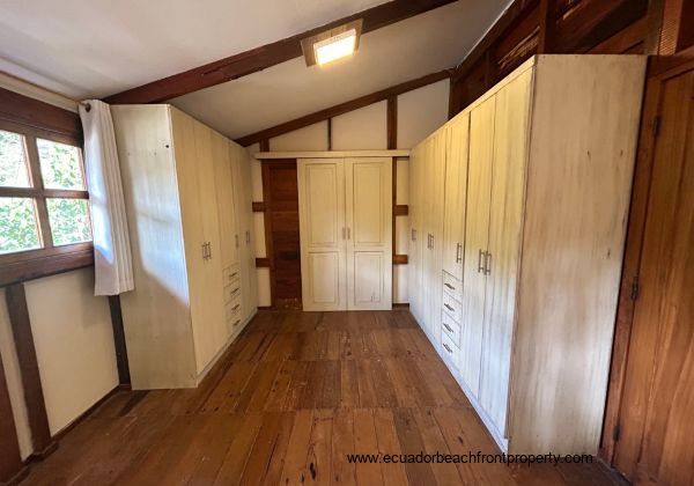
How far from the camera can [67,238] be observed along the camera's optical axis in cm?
182

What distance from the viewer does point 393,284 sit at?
3.84 m

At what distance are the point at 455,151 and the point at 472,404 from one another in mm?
1932

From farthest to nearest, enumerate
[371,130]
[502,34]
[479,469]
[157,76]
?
[371,130]
[502,34]
[157,76]
[479,469]

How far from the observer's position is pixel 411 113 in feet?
11.6

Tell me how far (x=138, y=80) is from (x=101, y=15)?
64 cm

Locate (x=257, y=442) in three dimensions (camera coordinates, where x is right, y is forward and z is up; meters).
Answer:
(-0.57, 1.71, -1.26)

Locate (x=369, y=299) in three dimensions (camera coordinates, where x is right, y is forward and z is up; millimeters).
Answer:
(316, 3777, -787)

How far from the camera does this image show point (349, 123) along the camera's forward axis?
3.57m

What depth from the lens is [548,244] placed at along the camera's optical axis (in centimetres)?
140

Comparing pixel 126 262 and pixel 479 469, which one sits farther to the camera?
pixel 126 262

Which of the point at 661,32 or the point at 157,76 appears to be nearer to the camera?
the point at 661,32

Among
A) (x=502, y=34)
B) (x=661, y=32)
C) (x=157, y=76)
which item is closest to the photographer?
(x=661, y=32)

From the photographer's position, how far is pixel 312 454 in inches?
63.6

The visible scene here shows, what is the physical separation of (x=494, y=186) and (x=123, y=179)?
2.60m

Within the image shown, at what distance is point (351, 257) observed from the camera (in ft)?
12.2

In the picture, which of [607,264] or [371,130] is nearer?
[607,264]

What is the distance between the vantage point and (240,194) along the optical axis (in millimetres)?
3258

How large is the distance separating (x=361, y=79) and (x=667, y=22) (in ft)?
7.32

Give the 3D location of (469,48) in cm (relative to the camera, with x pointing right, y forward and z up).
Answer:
(127, 281, 203)

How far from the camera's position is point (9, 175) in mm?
1513

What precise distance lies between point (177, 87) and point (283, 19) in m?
0.92

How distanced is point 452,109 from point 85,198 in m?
3.78
